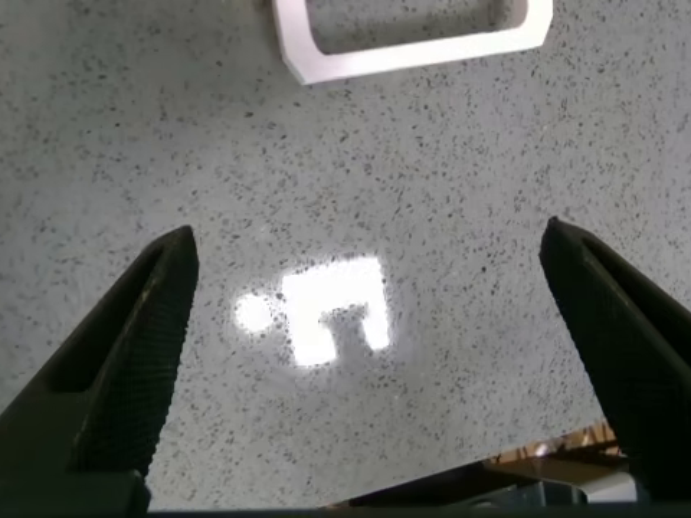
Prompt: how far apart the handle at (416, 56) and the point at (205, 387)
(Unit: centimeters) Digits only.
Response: 23.7

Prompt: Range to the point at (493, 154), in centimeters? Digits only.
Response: 30.8

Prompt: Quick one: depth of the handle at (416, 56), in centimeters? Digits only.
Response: 24.0

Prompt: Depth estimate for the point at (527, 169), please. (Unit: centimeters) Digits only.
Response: 31.5

